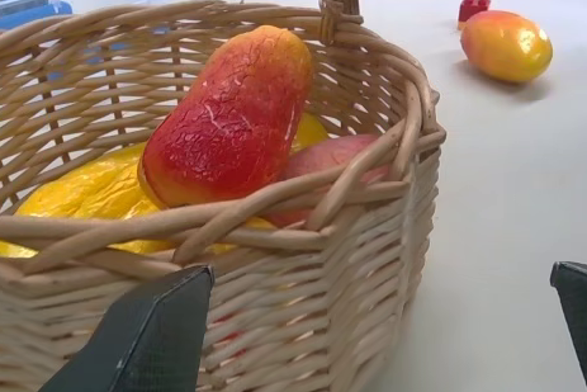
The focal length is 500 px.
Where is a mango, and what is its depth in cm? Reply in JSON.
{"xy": [221, 146], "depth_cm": 17.5}
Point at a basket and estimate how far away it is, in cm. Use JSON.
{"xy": [24, 103], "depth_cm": 22.5}
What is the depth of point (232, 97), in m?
0.18
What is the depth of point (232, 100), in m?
0.18
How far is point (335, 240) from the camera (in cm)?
12.8
